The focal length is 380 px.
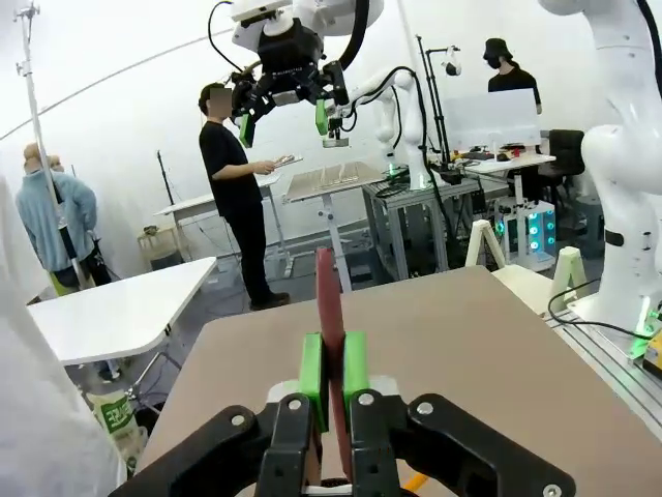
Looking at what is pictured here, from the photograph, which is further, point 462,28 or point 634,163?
point 462,28

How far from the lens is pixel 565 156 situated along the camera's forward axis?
2.91 m

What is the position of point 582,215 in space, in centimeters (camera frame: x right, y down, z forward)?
(251.8, -39.8, 318.3)

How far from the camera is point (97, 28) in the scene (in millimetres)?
3438

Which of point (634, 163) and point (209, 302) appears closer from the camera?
point (634, 163)

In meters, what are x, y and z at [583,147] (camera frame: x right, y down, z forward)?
(0.490, -0.210, 0.596)

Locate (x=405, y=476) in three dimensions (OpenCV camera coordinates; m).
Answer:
(0.074, 0.223, 0.329)

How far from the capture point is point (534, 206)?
2519 mm

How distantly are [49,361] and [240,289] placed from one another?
11.124 ft

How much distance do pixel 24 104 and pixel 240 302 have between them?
4.13m

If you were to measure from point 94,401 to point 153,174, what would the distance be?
346.1cm

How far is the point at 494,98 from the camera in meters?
2.23

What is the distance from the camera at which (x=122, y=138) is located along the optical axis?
3.98m

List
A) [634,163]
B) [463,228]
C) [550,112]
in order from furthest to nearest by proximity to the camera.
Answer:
1. [550,112]
2. [463,228]
3. [634,163]

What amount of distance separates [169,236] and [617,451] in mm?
4592

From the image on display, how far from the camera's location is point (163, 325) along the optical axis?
0.80 metres

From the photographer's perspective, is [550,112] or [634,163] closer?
[634,163]

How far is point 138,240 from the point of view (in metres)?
4.22

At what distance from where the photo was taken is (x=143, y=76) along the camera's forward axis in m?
3.78

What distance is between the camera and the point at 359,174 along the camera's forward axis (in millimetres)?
2613

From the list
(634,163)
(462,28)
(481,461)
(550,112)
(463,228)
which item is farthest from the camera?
(462,28)

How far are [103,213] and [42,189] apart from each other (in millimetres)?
2504

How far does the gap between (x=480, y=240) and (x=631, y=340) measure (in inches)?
25.66
